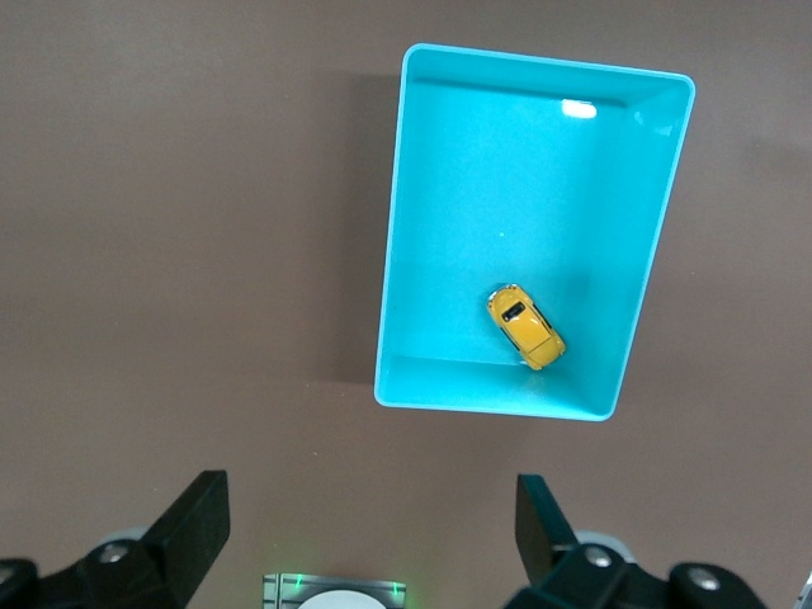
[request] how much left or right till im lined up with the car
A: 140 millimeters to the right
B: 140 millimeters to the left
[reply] A
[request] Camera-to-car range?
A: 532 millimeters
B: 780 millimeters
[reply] A
